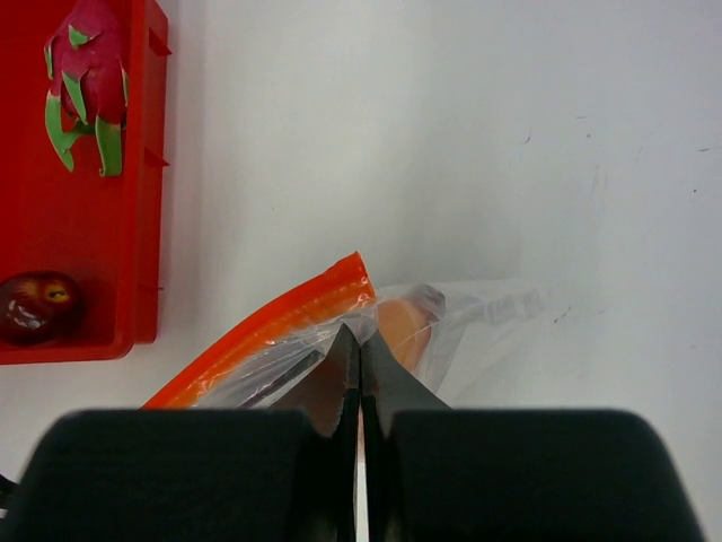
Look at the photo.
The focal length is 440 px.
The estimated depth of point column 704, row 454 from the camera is 394 millimeters.
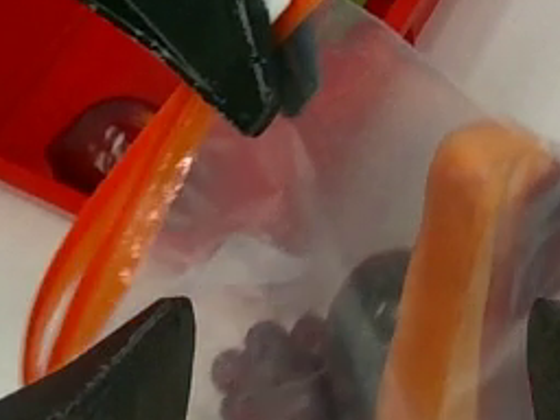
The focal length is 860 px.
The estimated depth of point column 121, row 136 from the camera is 523 millimeters.
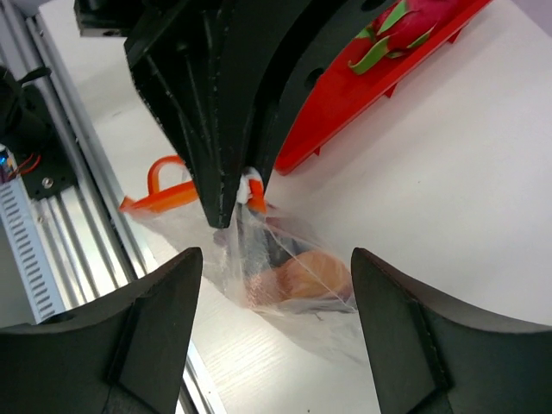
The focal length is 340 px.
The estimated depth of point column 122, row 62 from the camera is 554 millimeters.
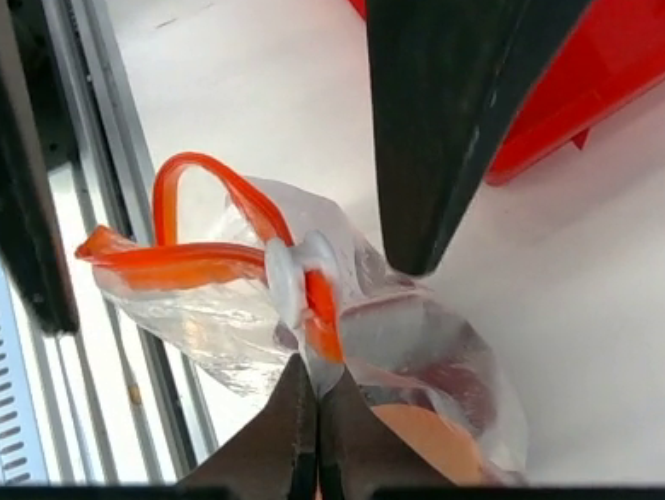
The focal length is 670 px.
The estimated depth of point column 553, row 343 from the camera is 398 millimeters.
